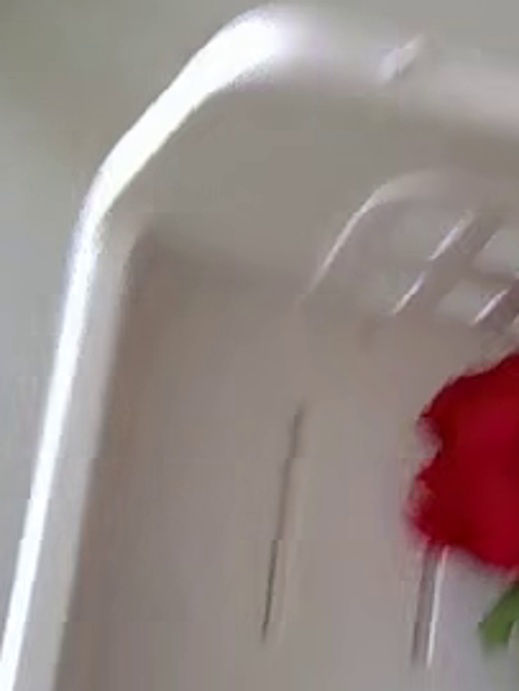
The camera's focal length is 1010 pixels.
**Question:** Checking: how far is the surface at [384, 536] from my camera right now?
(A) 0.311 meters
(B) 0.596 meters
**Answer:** A

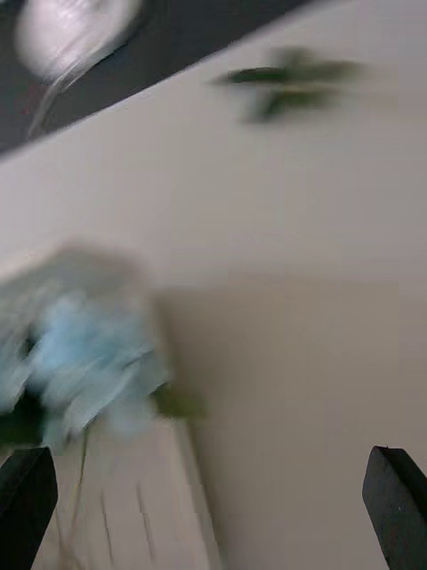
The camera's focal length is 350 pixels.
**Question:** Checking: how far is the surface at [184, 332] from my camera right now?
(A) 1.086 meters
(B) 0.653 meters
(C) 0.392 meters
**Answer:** C

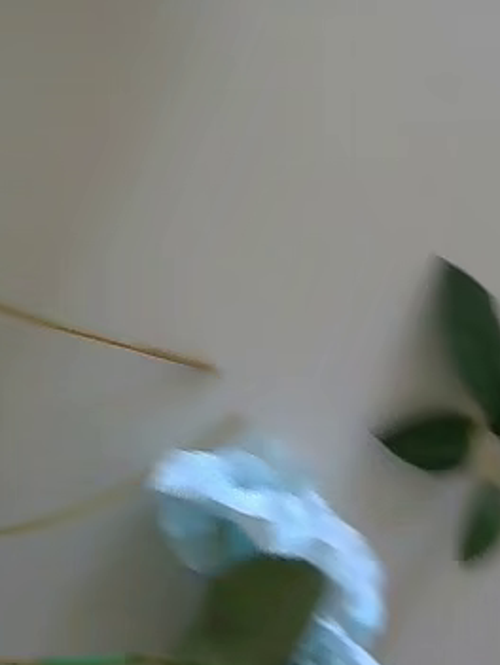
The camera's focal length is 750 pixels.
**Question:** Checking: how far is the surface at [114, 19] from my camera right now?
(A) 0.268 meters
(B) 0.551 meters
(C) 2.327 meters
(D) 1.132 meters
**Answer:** A

